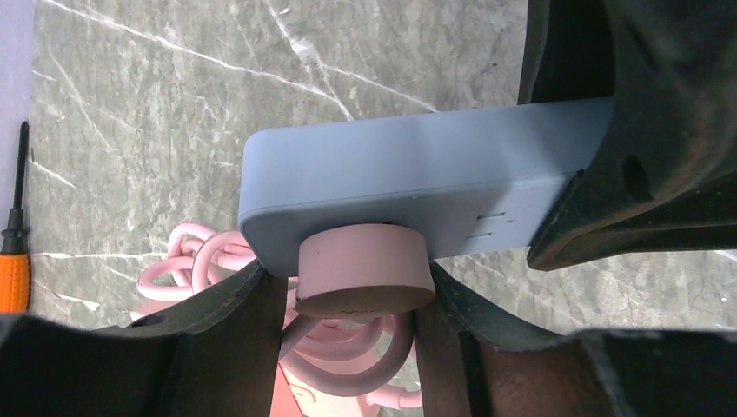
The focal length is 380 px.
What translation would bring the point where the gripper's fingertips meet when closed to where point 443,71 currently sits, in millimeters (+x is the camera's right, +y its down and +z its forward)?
(58, -112, 104)

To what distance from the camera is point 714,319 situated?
0.714 feet

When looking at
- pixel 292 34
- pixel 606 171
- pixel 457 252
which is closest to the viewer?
pixel 606 171

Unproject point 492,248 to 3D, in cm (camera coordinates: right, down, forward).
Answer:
(4.0, 1.2, 12.0)

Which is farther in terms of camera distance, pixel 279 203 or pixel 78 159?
pixel 78 159

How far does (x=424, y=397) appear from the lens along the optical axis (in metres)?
0.11

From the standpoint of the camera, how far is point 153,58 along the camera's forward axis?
0.31 m

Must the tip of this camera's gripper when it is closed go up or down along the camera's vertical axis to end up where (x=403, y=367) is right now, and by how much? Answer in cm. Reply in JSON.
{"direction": "down", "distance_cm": 9.5}

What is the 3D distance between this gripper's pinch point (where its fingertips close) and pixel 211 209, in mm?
196

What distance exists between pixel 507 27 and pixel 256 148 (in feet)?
0.71

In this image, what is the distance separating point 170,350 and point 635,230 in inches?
4.16

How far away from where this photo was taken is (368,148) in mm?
93

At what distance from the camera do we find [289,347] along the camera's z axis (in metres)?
0.13

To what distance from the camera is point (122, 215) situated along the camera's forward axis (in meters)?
0.33

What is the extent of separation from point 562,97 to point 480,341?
80 millimetres

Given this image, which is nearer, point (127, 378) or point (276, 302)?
point (127, 378)

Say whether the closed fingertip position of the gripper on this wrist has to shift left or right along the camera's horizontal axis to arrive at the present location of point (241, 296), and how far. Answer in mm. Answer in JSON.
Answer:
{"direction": "left", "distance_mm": 25}

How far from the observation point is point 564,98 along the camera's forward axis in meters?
0.11

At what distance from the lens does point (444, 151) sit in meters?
0.09

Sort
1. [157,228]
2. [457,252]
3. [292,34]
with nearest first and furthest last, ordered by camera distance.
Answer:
[457,252] → [292,34] → [157,228]

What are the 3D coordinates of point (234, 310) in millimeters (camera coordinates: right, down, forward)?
(-30, 23, 85)

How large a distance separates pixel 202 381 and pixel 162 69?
1.038 ft

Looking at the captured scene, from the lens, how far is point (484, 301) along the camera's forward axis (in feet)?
0.30

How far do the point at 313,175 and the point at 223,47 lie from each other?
25.9cm

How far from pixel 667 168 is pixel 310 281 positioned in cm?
7.2

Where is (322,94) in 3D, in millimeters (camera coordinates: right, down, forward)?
(-33, -86, 276)

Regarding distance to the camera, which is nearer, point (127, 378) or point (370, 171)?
point (127, 378)
